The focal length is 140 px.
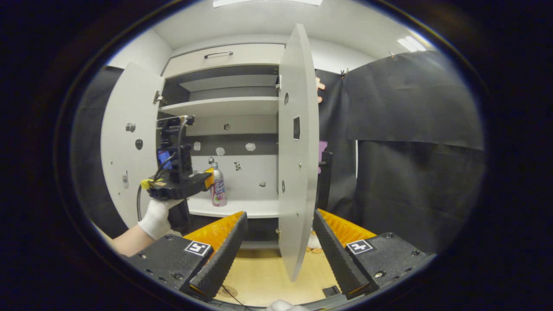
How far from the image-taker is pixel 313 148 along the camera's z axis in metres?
0.186

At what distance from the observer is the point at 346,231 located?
91mm

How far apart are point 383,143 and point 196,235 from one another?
973mm

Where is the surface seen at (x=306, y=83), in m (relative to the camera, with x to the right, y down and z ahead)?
(0.044, -0.128, 0.174)

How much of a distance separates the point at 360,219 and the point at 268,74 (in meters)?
1.249

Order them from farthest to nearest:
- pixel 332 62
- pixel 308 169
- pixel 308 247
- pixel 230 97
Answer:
1. pixel 332 62
2. pixel 308 247
3. pixel 230 97
4. pixel 308 169

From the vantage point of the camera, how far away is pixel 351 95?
0.915 m

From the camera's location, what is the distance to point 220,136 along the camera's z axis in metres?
0.653

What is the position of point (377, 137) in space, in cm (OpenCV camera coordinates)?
(65.7, -15.8, 71.6)

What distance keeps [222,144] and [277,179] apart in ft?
1.154

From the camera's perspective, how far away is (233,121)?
65.4 cm

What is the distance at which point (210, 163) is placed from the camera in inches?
25.89

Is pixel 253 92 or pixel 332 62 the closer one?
pixel 253 92

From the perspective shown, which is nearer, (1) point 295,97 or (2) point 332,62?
(1) point 295,97

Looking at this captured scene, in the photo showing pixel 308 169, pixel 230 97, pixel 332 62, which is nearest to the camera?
pixel 308 169

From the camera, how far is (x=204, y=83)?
516mm

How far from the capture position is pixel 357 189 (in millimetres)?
964

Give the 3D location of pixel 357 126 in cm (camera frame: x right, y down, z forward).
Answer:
(61.4, -27.6, 88.9)

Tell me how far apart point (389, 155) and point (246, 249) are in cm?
104.9

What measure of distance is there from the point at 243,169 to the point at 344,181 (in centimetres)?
81.9

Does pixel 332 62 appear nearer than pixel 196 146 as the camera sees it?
No

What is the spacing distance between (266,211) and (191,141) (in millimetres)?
548

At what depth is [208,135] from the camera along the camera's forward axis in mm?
641
